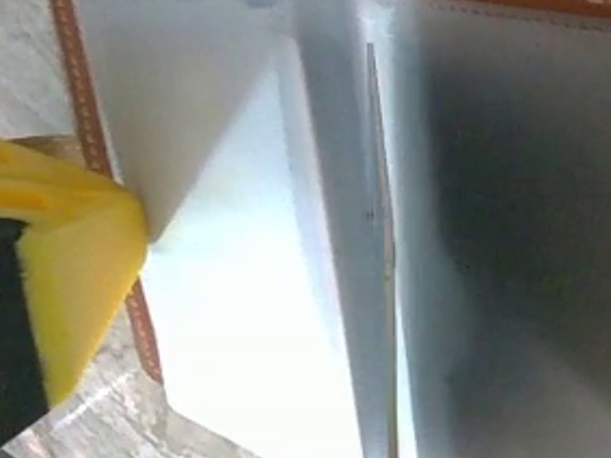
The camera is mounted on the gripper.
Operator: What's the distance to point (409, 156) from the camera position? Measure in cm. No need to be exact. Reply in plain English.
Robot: The z-distance from the camera to point (409, 156) is 13 centimetres.
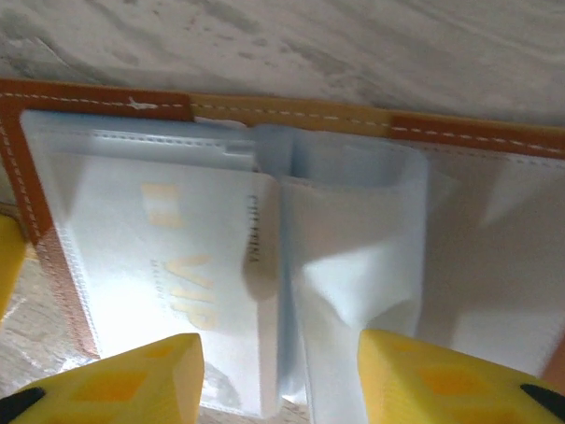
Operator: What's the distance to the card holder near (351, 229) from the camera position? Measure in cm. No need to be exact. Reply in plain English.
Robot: The z-distance from the camera to the card holder near (351, 229) is 8 centimetres.
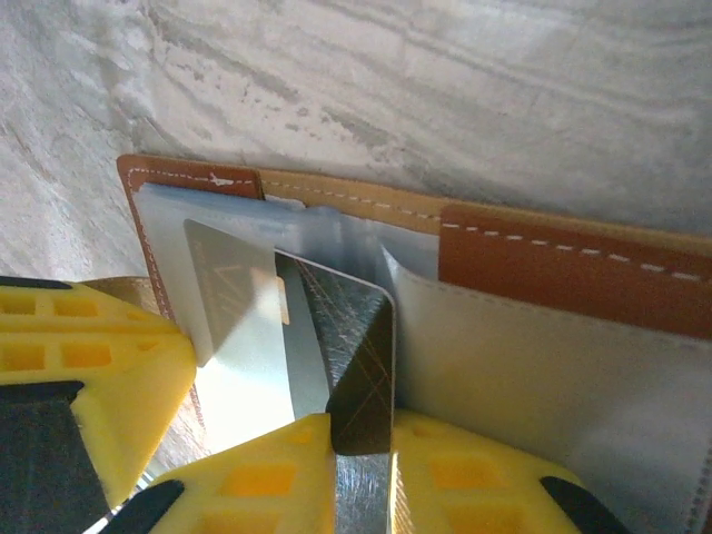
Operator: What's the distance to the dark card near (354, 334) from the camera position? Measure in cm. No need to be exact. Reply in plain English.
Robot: The z-distance from the camera to the dark card near (354, 334) is 8 centimetres.
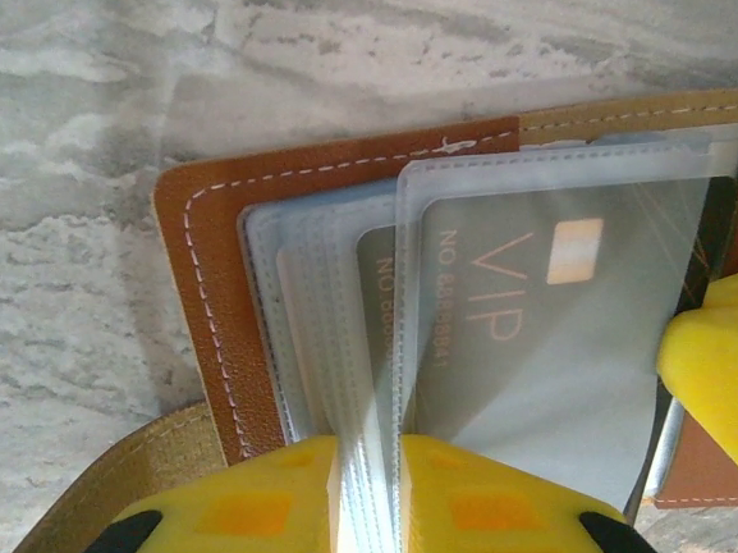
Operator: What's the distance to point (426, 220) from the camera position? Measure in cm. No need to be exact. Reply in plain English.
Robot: The z-distance from the camera to point (426, 220) is 8 centimetres.
